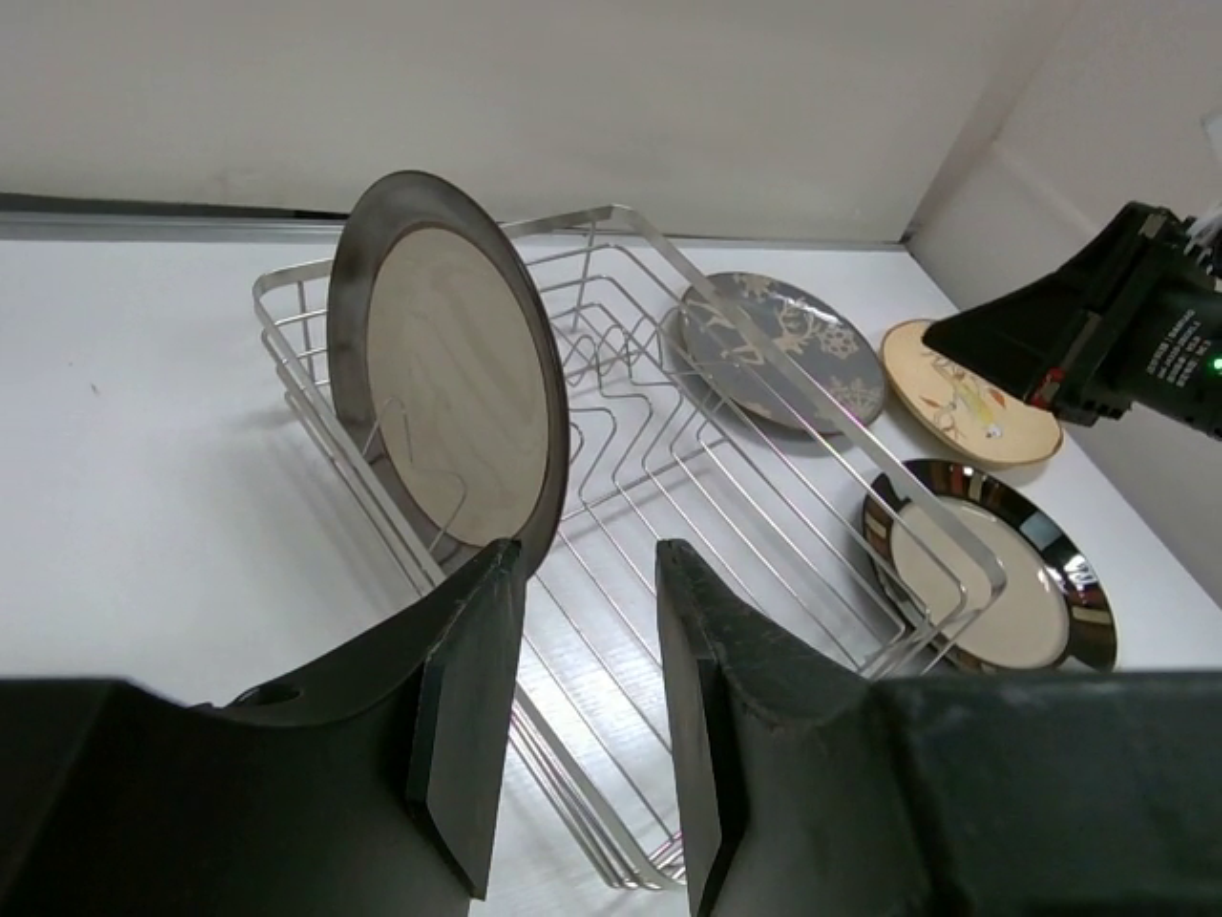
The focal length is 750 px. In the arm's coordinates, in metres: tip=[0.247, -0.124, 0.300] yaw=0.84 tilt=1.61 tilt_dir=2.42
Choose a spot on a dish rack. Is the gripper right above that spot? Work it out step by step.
Dish rack: at (673, 463)
Spot straight below the gripper: (436, 883)
Offset right in the image ≈ 0.138 m
Offset up in the image ≈ 0.302 m
Image right, in the arm's axes = (cos(yaw), sin(yaw)) = (cos(0.84), sin(0.84)) = (0.667, 0.745)
Image up, in the arm's axes = (-sin(yaw), cos(yaw)) = (-0.745, 0.667)
Move = offset right × image right + offset up × image up = 0.138 × (0.667, 0.745) + 0.302 × (-0.745, 0.667) = (-0.133, 0.304) m
New position = tip + move = (0.247, -0.124) + (-0.133, 0.304) = (0.114, 0.180) m
Length of the move = √((-0.133)² + 0.304²) = 0.332 m
Lined up (within 0.02 m)? 0.332 ≥ 0.02, so no
